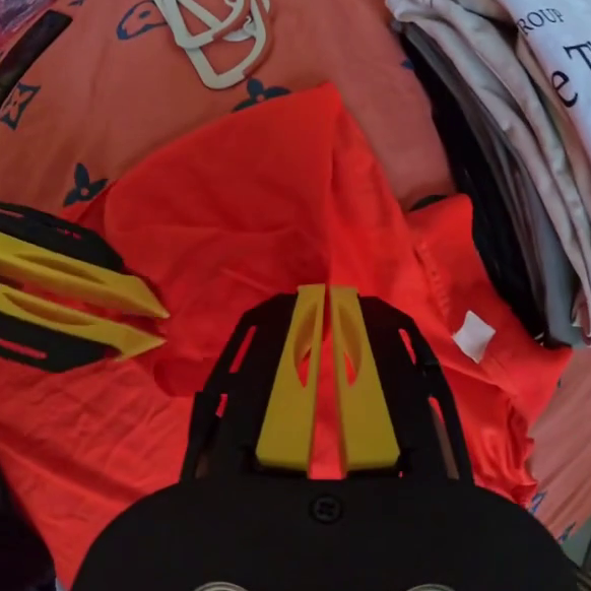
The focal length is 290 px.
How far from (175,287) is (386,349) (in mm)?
140

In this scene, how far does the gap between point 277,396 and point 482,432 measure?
0.201 m

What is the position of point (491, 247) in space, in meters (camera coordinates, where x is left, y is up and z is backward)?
(-0.168, 0.041, -0.208)

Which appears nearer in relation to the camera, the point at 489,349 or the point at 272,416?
the point at 272,416

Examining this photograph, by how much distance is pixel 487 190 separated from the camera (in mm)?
198

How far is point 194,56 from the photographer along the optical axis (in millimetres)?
188

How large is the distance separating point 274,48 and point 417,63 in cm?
13.3

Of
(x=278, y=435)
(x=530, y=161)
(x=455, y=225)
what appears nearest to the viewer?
(x=278, y=435)

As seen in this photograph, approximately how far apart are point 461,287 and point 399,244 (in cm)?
6.9

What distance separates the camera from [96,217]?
0.572 feet

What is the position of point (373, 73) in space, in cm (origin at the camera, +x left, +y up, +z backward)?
(-6.7, 19.7, -20.2)

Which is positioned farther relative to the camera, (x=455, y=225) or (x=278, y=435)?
(x=455, y=225)

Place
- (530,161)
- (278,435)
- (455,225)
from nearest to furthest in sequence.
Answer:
(278,435) → (530,161) → (455,225)

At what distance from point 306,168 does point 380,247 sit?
0.232 feet

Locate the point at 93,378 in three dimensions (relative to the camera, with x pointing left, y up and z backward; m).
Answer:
(0.154, -0.063, -0.183)

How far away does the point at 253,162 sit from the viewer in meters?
0.171

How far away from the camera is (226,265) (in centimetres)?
17.3

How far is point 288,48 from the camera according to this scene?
0.644 feet

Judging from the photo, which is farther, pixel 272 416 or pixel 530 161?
pixel 530 161

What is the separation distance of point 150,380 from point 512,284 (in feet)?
0.979

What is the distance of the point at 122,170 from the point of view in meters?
0.189

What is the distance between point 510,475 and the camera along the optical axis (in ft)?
0.609

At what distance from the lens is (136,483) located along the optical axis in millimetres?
185
